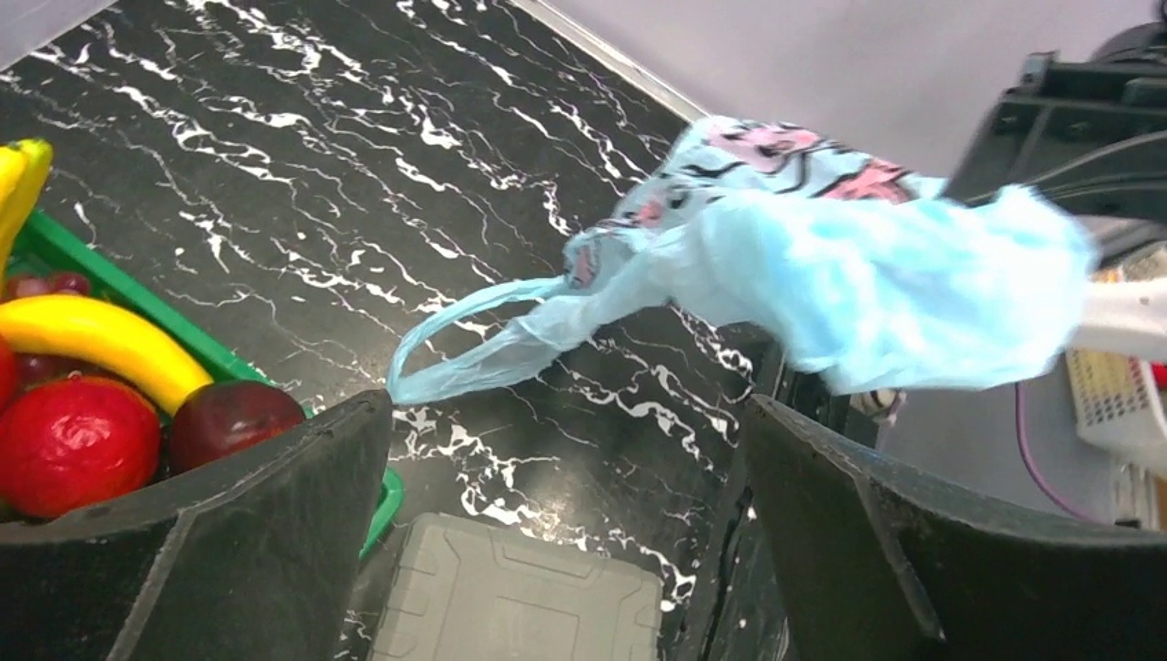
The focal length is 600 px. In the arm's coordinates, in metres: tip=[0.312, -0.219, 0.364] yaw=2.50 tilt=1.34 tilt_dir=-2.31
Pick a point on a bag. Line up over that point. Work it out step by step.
Bag: at (779, 233)
Where the gripper would land: (406, 541)
Error right in the picture ≈ 0.103 m
Error up in the picture ≈ 0.094 m
Picture right, in the arm's axes = (cos(yaw), sin(yaw)) = (cos(2.50), sin(2.50)) = (-0.801, 0.598)
Picture up, in the arm's axes = (-sin(yaw), cos(yaw)) = (-0.598, -0.801)
Move = error right · picture right + error up · picture up = 0.103 · (-0.801, 0.598) + 0.094 · (-0.598, -0.801) = (-0.139, -0.014) m
Target = tip + move = (0.312, -0.219) + (-0.139, -0.014) = (0.173, -0.233) m
Length of the move = √((-0.139)² + (-0.014)²) = 0.140 m
Lined up before the move (within 0.02 m)? 0.140 ≥ 0.02, so no
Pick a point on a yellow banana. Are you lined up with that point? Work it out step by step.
Yellow banana: at (62, 324)
Where the gripper would land: (406, 541)
Error right in the picture ≈ -0.214 m
Error up in the picture ≈ 0.104 m
Picture right, in the arm's axes = (cos(yaw), sin(yaw)) = (cos(2.50), sin(2.50)) = (-0.801, 0.598)
Picture up, in the arm's axes = (-sin(yaw), cos(yaw)) = (-0.598, -0.801)
Move = error right · picture right + error up · picture up = -0.214 · (-0.801, 0.598) + 0.104 · (-0.598, -0.801) = (0.109, -0.211) m
Target = tip + move = (0.312, -0.219) + (0.109, -0.211) = (0.421, -0.430) m
Length of the move = √(0.109² + (-0.211)²) = 0.237 m
Lined up (within 0.02 m)? 0.237 ≥ 0.02, so no
